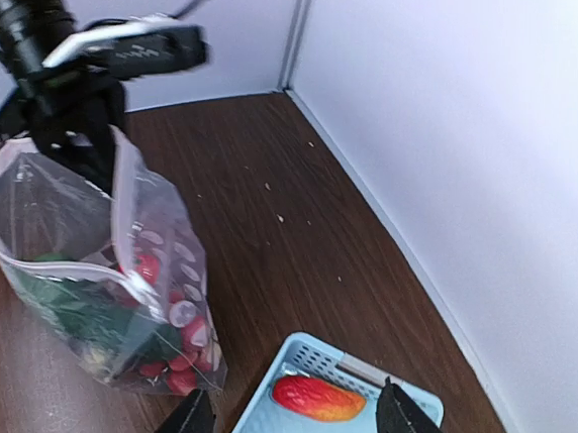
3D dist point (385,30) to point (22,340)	0.750 m.
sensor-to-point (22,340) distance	0.345 m.
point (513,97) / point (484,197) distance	0.150 m.
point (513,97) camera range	0.360 m.
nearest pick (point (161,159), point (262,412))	Point (262,412).
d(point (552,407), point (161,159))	0.776 m.
